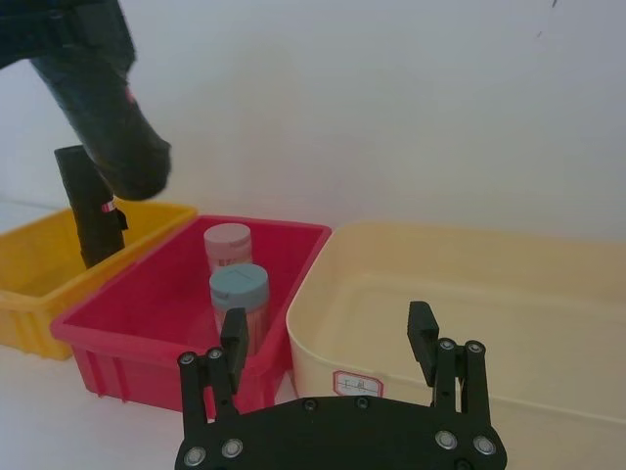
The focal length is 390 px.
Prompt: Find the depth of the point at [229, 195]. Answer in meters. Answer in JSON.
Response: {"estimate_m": 0.559}

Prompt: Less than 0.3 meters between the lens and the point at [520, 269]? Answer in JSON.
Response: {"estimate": false}

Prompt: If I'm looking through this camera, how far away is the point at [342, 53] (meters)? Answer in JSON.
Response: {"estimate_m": 0.437}

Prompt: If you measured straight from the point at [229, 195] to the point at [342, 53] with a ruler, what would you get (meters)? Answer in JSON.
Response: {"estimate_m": 0.248}

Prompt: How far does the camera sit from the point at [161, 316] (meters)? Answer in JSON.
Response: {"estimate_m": 0.397}

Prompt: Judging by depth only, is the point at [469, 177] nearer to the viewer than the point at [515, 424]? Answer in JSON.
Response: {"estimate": false}

